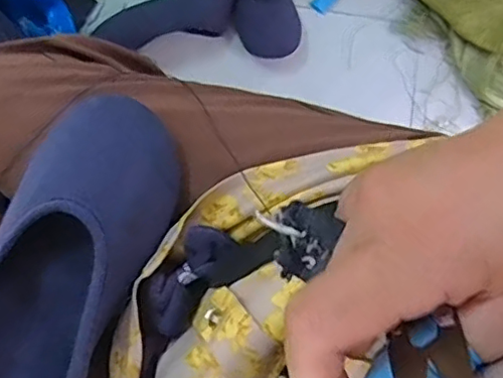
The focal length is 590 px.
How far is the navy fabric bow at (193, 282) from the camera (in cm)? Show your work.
Endpoints: (226, 233), (160, 334)
Real span ≈ 7.5 cm
Apparent span = √((226 − 160)² + (334 − 233)²) = 121 px
Distance from the camera = focal length × real span / apparent span = 590 × 7.5 / 121 = 36.6 cm
